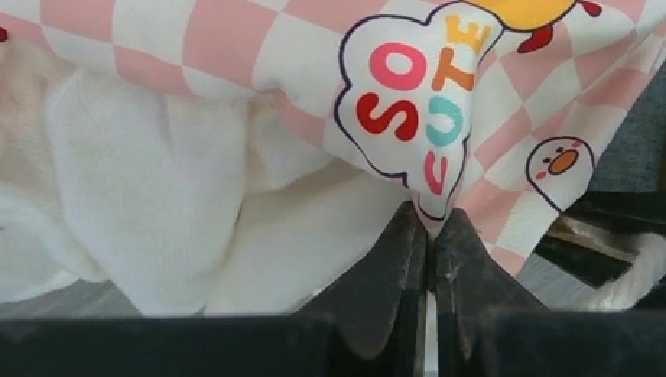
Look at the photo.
What's the range from the camera to the spot at (577,341) in millimetres? approx. 32 mm
What's the range from the camera to the spot at (541,111) in millimetres? approx. 152 mm
What's the range from the camera to the spot at (574,133) in millimetres? approx. 159 mm
What's the range from the camera to the spot at (163,13) in millimetres? approx. 150 mm
